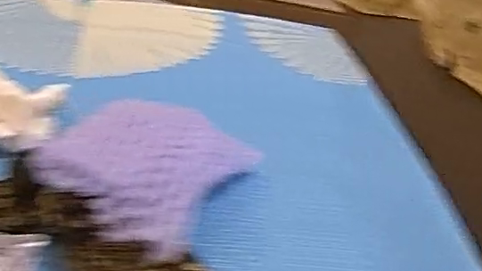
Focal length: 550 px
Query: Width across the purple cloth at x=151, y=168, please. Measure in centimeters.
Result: A grasp on the purple cloth at x=151, y=168 requires a jaw opening of about 7.1 centimeters.
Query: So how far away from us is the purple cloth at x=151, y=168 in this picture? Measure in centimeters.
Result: The distance between the lens and the purple cloth at x=151, y=168 is 24.3 centimeters.
